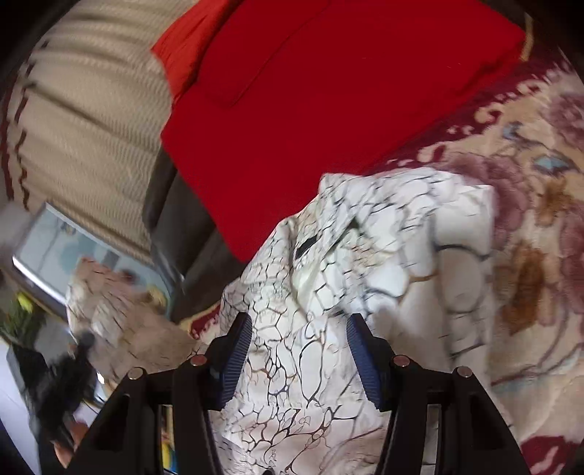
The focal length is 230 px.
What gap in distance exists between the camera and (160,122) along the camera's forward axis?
58.3cm

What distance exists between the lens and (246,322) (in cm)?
10.9

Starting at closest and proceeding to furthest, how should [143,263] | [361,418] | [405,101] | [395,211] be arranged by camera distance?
[361,418] → [395,211] → [405,101] → [143,263]

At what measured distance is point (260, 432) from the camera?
0.649ft

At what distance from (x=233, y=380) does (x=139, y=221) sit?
1.115m

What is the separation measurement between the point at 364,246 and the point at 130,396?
0.688 feet

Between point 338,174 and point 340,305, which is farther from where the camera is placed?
point 338,174

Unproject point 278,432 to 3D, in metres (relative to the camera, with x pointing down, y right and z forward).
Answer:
(0.188, -0.018, 0.186)

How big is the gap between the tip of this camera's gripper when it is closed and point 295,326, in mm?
148

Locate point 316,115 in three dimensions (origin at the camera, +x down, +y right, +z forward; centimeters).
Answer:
(-20.8, 3.1, 28.2)

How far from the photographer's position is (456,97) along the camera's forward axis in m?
0.181

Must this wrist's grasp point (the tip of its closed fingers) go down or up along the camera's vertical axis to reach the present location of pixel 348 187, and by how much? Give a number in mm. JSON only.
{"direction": "up", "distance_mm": 115}

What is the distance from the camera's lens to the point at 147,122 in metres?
0.571

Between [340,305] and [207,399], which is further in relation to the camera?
[340,305]

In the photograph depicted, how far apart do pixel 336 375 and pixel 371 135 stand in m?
0.282

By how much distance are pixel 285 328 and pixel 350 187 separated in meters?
0.204

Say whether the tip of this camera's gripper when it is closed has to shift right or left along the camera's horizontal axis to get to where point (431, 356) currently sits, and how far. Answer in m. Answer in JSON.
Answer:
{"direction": "right", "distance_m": 0.067}

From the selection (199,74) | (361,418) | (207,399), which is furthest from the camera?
(199,74)

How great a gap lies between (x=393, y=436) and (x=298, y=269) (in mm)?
305

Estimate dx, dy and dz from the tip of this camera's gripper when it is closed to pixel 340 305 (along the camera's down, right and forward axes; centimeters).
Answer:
(0.6, 3.8, 5.9)

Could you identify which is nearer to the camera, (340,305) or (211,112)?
(340,305)

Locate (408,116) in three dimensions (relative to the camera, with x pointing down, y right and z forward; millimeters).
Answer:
(-182, 148, 223)

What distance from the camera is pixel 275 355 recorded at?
0.278 meters

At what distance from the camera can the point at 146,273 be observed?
1115 mm

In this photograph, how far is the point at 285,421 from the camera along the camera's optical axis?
19.7cm

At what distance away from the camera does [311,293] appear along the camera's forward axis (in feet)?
0.929

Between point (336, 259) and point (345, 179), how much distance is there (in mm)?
105
